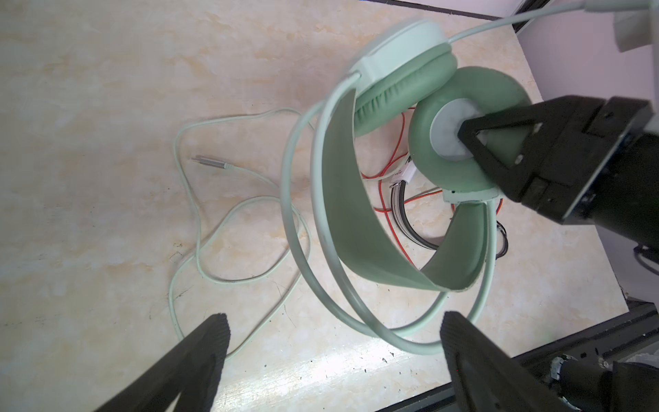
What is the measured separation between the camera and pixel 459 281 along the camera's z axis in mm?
160

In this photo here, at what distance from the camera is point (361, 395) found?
0.312m

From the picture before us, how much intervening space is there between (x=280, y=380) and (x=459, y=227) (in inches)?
10.96

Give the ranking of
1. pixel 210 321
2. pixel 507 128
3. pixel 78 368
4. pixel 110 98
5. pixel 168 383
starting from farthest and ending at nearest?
pixel 110 98 > pixel 78 368 > pixel 507 128 > pixel 210 321 > pixel 168 383

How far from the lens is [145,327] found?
0.273m

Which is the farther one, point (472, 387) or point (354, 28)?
point (354, 28)

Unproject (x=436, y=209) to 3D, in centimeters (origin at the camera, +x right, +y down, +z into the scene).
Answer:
(18.8, 2.3, 41.9)

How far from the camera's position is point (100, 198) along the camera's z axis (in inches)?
11.62

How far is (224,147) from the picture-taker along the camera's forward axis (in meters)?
0.352

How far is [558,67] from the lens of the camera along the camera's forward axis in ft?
1.964

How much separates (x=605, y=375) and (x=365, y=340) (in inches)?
14.09

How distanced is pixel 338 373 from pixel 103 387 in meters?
0.266

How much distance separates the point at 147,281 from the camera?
285 mm

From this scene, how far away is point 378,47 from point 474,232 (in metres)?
0.150

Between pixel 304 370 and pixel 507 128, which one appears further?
pixel 304 370

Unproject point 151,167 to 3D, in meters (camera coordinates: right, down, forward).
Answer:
(-0.252, -0.037, 0.319)

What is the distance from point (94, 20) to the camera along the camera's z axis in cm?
35.2
